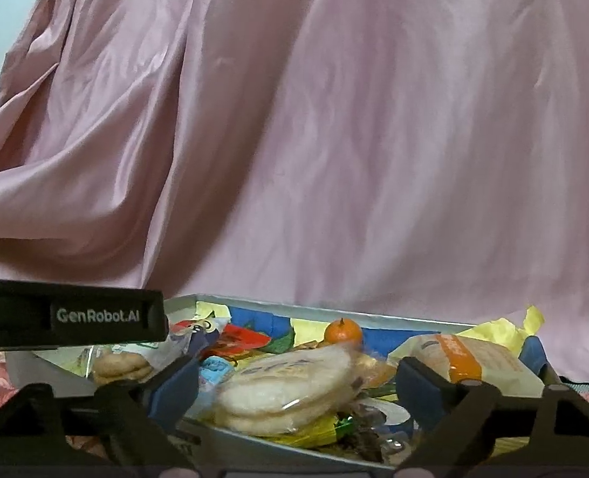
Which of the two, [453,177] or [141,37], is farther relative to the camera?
[141,37]

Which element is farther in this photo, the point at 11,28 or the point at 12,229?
the point at 11,28

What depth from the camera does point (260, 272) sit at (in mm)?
487

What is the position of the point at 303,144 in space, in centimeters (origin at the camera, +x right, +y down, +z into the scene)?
(1.1, -11.6, 48.1)

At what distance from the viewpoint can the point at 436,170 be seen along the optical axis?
0.390 meters

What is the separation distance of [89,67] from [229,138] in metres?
0.234

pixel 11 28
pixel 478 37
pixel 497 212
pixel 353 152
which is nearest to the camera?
pixel 478 37

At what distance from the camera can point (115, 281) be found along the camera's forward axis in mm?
444

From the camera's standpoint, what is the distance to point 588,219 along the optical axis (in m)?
0.374

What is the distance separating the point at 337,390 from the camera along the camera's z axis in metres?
0.172

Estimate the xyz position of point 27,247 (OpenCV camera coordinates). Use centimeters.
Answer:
(-30.5, 0.5, 38.4)

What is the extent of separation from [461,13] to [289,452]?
42.5cm

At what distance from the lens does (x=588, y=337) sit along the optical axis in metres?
0.384

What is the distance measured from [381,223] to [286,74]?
0.238 m

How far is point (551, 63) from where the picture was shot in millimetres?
337

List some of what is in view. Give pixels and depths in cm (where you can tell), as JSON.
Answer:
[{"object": "round rice cracker packet", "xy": [287, 388], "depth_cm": 17.3}, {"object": "orange band", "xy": [470, 356]}]

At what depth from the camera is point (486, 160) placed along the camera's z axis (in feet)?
1.239

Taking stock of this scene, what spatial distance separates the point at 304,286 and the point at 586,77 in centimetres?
42.4
